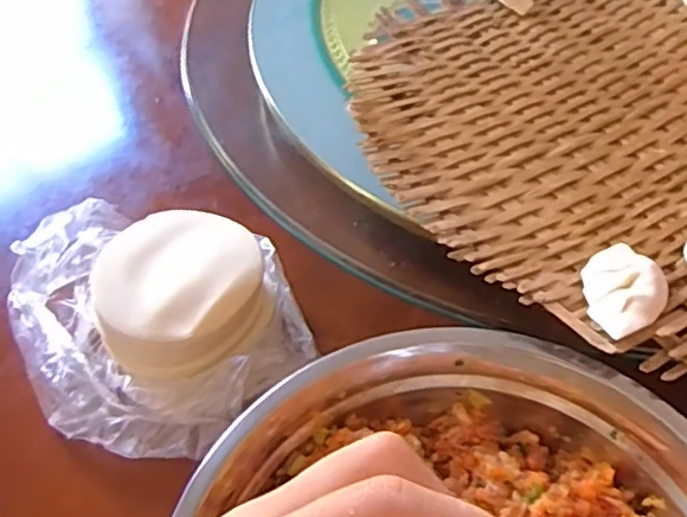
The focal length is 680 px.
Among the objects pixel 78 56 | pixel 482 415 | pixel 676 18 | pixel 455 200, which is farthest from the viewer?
pixel 78 56

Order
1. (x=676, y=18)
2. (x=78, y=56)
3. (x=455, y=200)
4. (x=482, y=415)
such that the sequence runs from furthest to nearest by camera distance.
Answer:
1. (x=78, y=56)
2. (x=676, y=18)
3. (x=455, y=200)
4. (x=482, y=415)

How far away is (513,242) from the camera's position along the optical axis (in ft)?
1.167

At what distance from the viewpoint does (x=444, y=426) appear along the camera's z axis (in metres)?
0.339

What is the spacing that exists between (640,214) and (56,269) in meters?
0.353

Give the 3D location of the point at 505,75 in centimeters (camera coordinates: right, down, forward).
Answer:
(11.4, -12.8, 47.5)

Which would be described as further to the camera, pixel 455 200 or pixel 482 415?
pixel 455 200

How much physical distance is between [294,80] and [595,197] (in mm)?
240

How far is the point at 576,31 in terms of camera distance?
51.2cm

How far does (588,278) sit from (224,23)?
371mm

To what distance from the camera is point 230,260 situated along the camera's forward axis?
36.5cm

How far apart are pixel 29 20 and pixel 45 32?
0.096 ft

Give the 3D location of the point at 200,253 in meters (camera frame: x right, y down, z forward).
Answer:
(-0.076, -0.003, 0.367)

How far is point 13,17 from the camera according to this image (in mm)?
756

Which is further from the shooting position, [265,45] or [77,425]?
[265,45]

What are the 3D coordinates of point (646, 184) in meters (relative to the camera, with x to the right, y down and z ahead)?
(0.182, -0.045, 0.405)

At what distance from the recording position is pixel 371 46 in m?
0.481

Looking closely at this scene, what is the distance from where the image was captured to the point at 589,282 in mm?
331

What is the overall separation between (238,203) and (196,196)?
1.35 inches

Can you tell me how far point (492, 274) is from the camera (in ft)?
1.081

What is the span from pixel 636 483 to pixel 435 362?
0.359 feet

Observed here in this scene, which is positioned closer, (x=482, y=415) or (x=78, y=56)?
(x=482, y=415)

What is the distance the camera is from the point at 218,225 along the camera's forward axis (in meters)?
0.380
